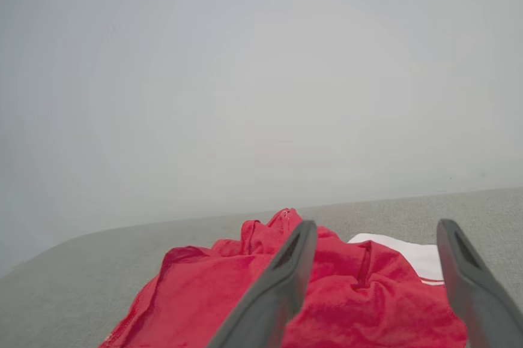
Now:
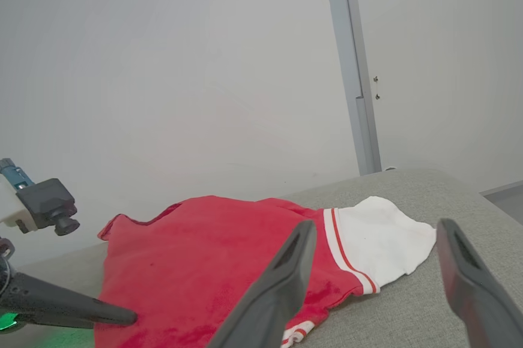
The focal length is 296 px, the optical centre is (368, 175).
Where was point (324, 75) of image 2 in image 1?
[520, 66]
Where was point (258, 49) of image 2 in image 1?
[455, 34]
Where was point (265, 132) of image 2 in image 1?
[442, 123]
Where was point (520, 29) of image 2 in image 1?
out of view
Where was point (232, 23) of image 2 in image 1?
[436, 6]
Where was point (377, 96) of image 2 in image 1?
out of view
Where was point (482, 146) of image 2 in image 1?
out of view
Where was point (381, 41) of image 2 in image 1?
out of view
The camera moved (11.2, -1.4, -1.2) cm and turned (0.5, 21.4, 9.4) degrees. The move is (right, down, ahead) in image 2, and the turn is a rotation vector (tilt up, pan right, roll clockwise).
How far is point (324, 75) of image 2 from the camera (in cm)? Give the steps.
In image 1: (520, 66)
Lens distortion: small
Without the rotation = (520, 66) rotated by (-0.5, -21.4, -9.4) degrees = (381, 67)
Disparity in x = 381 - 324 = 57 px
Pixels from centre = 381 - 368 = 13 px
Depth = (focal length * move right - pixels from centre * move ahead) / disparity = (296 * 11.2 - 13 * (-1.2)) / 57 = (3315.2 - (-15.6)) / 57 = 3330.8 / 57 = 58.4 cm
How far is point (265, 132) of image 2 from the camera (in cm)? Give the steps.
In image 1: (442, 123)
Lens distortion: small
Without the rotation = (442, 123) rotated by (-0.5, -21.4, -9.4) degrees = (321, 124)
Disparity in x = 321 - 265 = 56 px
Pixels from centre = 321 - 368 = -47 px
Depth = (focal length * move right - pixels from centre * move ahead) / disparity = (296 * 11.2 - (-47) * (-1.2)) / 56 = (3315.2 - 56.4) / 56 = 3258.8 / 56 = 58.2 cm
